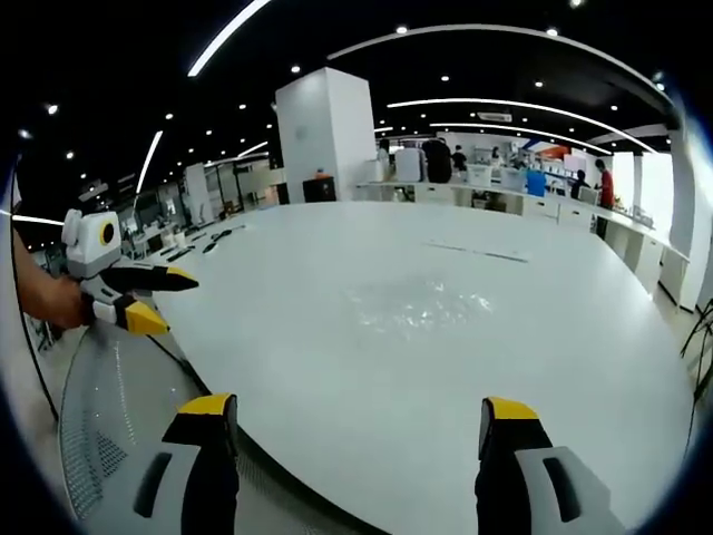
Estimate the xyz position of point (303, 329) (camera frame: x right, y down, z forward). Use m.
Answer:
(-0.081, 0.063, 0.339)

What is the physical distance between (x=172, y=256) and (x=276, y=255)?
0.748 meters

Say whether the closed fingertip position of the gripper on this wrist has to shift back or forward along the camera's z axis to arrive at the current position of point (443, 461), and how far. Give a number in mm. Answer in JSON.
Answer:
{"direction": "forward", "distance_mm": 22}

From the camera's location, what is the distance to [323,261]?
56.2 centimetres

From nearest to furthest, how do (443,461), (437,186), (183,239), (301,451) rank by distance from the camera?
(443,461), (301,451), (183,239), (437,186)

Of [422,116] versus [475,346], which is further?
[422,116]

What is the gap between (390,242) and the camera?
638 mm

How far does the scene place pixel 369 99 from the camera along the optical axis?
8.935 ft

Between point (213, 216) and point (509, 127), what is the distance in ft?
28.423

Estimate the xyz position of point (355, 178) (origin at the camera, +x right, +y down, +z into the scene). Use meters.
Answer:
(-0.027, -1.451, 2.923)

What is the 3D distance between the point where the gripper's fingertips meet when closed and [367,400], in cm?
11.2

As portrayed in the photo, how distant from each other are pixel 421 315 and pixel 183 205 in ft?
22.511

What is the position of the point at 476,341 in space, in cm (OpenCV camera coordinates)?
(15.5, 7.2, 27.4)

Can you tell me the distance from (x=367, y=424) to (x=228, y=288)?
447mm

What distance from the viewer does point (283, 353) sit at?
0.294m

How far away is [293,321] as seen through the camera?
35.6 centimetres

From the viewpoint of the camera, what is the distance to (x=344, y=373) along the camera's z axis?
10.14 inches

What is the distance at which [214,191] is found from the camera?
518.8 centimetres

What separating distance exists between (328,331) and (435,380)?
0.164m

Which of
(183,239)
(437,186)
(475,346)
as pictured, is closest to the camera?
(475,346)

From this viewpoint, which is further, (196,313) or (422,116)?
(422,116)

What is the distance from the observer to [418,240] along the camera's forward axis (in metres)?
0.635

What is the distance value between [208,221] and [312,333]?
21.601 feet

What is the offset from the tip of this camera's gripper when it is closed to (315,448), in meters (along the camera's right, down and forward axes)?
(-0.050, 0.093, 0.048)

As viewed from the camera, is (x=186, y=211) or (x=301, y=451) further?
(x=186, y=211)

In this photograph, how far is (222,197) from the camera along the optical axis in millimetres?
5404

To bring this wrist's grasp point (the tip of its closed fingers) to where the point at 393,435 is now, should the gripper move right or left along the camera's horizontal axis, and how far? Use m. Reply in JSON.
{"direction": "right", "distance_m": 0.022}
